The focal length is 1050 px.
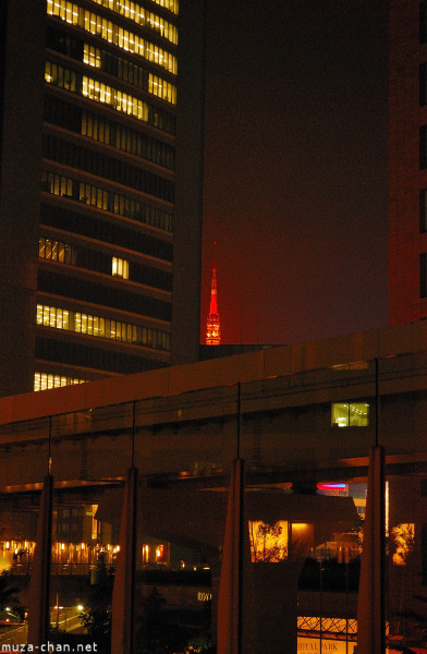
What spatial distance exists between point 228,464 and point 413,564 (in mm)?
4418

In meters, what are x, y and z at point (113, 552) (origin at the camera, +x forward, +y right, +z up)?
(22.59, -2.14, -4.84)

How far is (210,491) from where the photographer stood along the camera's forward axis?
68.5 ft

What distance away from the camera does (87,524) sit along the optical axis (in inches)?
934

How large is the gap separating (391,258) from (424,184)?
391 cm

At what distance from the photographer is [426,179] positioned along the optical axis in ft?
167

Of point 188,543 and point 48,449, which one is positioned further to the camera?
point 48,449

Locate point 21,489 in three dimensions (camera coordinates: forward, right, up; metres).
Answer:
(26.06, -4.77, -4.04)

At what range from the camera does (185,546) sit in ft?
69.3

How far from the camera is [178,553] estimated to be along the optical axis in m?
21.1

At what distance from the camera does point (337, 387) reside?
61.6ft

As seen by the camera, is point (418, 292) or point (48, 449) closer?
point (48, 449)

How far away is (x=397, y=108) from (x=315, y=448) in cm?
3678

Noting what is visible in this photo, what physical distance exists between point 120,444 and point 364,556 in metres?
7.05

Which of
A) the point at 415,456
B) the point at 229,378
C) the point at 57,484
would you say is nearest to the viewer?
the point at 415,456

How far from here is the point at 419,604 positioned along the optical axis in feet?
55.9

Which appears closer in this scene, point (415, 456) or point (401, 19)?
point (415, 456)

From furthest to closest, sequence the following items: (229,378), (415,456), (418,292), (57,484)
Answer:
(418,292)
(57,484)
(229,378)
(415,456)

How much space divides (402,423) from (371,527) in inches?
72.2

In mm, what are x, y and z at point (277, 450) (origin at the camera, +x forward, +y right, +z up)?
(19688, 1194, -2317)

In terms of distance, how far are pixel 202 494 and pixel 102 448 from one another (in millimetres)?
3226

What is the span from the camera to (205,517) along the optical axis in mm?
20984

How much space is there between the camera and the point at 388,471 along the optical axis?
17703mm
